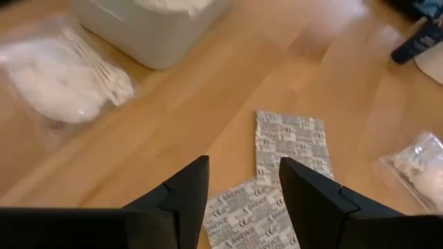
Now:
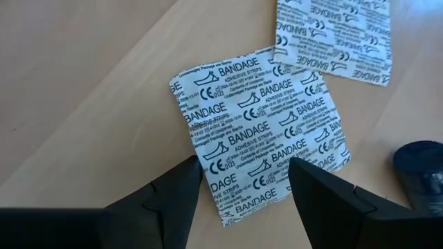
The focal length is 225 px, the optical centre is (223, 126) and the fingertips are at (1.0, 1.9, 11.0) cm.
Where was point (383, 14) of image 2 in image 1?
[323, 145]
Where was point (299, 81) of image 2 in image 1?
[272, 197]
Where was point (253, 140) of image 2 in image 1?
[246, 239]
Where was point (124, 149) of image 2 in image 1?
out of view
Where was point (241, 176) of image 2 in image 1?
out of view
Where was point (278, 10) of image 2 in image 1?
[256, 156]
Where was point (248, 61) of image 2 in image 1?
[239, 190]
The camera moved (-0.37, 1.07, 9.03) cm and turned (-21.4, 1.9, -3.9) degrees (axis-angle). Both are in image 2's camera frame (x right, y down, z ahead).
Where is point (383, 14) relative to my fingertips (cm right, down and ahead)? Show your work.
Same point in image 1: (323, 145)
Lens distortion: small
With the camera's turn undone = (323, 145) rotated by (21.4, -1.9, 3.9) degrees = (319, 66)
Shift in x = 319 - 383 = -64 px
Pixels from centre = 319 - 223 = 96 px
Depth = (focal length * move right - pixels from centre * move ahead) / shift = (225 * (-0.37) - 96 * 9.03) / (-64) = (-83.25 - 866.88) / (-64) = -950.13 / (-64) = 14.8 cm
Right of the camera ≈ 10.7 cm
Down from the camera ≈ -7.5 cm
Offset = (right, down, depth) - fingertips = (10.7, -7.5, 14.8) - (1.0, 1.9, 11.0) = (9.7, -9.4, 3.8) cm
Is that point where the fingertips would close? no
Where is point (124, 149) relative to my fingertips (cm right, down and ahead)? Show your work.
Same point in image 1: out of view, so can't triangulate
Depth ≈ 9.2 cm
Right of the camera = (x - centre x) * depth / focal length = (124 - 223) * 9.2 / 225 = -4.0 cm
Down from the camera = (y - centre y) * depth / focal length = (149 - 126) * 9.2 / 225 = 0.9 cm
Offset = (right, down, depth) - fingertips = (-4.0, 0.9, 9.2) - (1.0, 1.9, 11.0) = (-5.0, -1.0, -1.8) cm
Is that point where the fingertips would close? no
